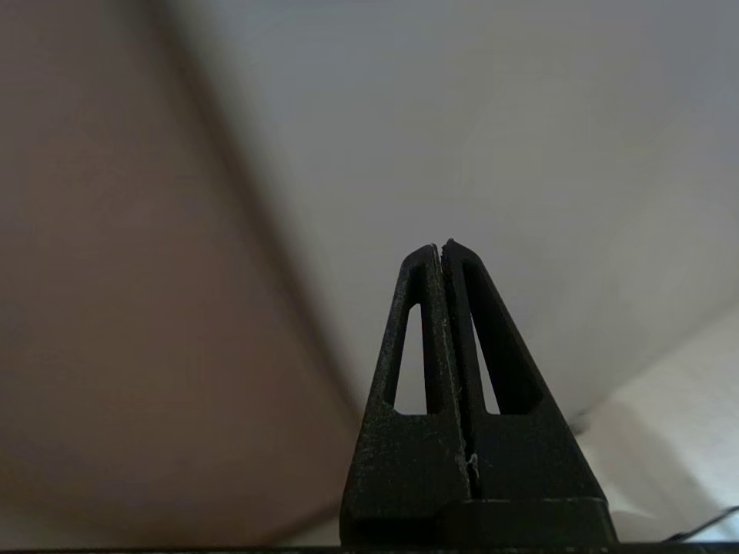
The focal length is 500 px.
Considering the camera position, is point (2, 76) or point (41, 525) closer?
point (2, 76)

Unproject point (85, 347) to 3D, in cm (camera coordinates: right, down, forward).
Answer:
(-22.4, 5.6, 40.8)

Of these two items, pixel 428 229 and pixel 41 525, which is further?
pixel 41 525

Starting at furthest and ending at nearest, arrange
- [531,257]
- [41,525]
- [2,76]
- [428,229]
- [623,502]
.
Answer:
[623,502]
[41,525]
[531,257]
[428,229]
[2,76]

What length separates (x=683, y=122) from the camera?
1.328 feet

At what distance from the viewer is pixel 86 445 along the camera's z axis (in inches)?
19.35

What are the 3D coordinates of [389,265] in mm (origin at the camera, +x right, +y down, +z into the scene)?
(15, -8, 351)

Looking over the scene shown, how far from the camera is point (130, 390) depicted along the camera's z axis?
0.46 meters

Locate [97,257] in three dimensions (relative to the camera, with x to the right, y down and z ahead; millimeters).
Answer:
(-189, -14, 358)

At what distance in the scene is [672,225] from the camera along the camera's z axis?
0.54 m

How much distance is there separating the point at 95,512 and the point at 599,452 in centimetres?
75.7

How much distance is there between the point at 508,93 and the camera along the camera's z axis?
0.953 ft

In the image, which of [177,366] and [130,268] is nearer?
[130,268]

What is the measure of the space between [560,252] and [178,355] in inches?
14.09

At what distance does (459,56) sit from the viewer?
256 mm

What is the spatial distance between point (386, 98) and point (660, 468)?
0.85m

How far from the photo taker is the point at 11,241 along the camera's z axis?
327 mm

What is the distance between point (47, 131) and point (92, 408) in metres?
0.27

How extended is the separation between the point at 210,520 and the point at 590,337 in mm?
598

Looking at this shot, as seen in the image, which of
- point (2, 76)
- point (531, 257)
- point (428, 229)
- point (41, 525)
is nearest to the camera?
point (2, 76)

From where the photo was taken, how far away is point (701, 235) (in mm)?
614

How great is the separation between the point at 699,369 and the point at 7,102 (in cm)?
103.0

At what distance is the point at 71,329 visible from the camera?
391mm
